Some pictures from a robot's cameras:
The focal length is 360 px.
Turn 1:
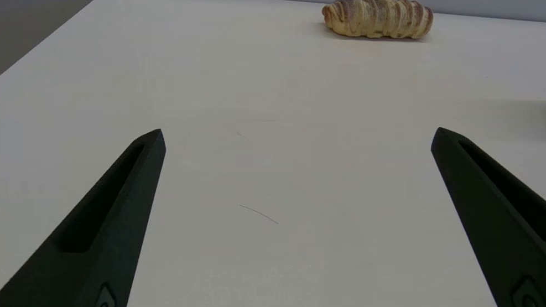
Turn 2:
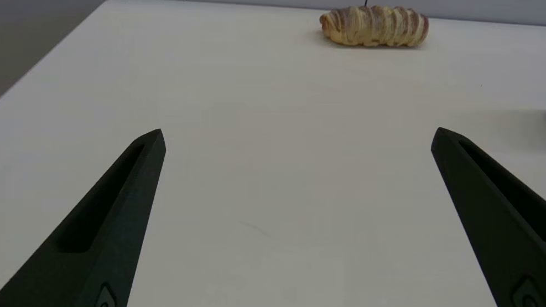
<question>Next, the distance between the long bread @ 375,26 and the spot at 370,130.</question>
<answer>193 millimeters.</answer>
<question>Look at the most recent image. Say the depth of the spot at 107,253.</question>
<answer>75 millimeters.</answer>
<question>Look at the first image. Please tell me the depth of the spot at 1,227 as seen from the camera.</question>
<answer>227 millimeters.</answer>
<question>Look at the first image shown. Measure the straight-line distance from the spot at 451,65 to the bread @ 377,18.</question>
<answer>112 millimeters.</answer>
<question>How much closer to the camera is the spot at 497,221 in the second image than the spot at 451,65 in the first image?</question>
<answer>357 millimeters.</answer>
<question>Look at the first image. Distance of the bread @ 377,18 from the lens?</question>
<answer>468 millimeters.</answer>
